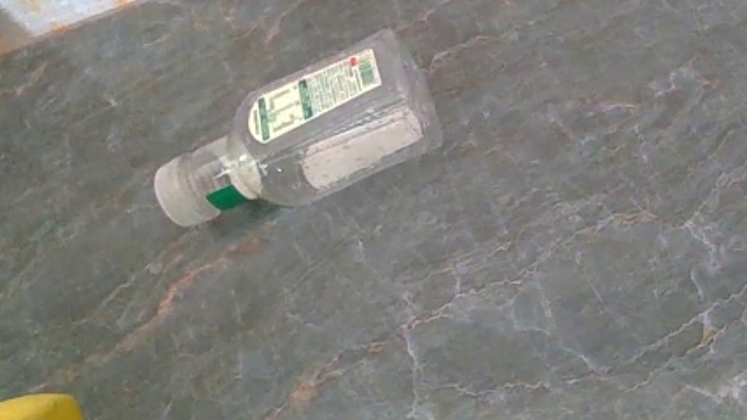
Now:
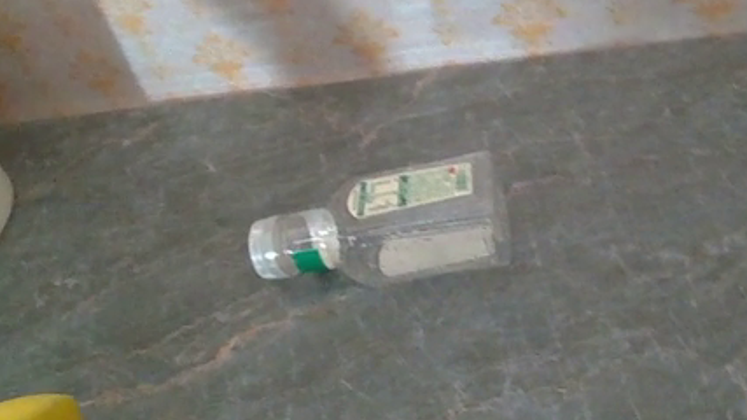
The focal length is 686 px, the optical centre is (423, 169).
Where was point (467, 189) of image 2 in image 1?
[375, 81]
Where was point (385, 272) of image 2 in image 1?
[313, 185]
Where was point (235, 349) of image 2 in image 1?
[175, 300]
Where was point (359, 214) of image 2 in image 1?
[264, 138]
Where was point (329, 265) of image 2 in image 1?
[250, 196]
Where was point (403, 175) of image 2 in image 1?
[303, 80]
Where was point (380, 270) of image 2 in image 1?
[306, 186]
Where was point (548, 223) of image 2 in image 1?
[478, 94]
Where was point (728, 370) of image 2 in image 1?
[688, 226]
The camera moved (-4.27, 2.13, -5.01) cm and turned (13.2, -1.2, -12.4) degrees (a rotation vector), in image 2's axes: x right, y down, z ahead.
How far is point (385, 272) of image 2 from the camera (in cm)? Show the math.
In image 1: (313, 185)
Lens distortion: small
Without the rotation = (313, 185) rotated by (-13.2, 1.2, 12.4) degrees = (306, 322)
Parallax in x = 306 - 385 = -79 px
Pixels from centre = 306 - 423 = -117 px
Depth = (focal length × move right - pixels from centre × move ahead) / parallax = (686 × (-4.27) - (-117) × (-5.01)) / (-79) = (-2929.22 - 586.17) / (-79) = -3515.39 / (-79) = 44.5 cm
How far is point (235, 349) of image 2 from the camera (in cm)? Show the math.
In image 1: (175, 300)
Lens distortion: small
Without the rotation = (175, 300) rotated by (-13.2, 1.2, 12.4) degrees = (135, 411)
Parallax in x = 135 - 235 = -100 px
Pixels from centre = 135 - 423 = -288 px
Depth = (focal length × move right - pixels from centre × move ahead) / parallax = (686 × (-4.27) - (-288) × (-5.01)) / (-100) = (-2929.22 - 1442.88) / (-100) = -4372.1 / (-100) = 43.7 cm
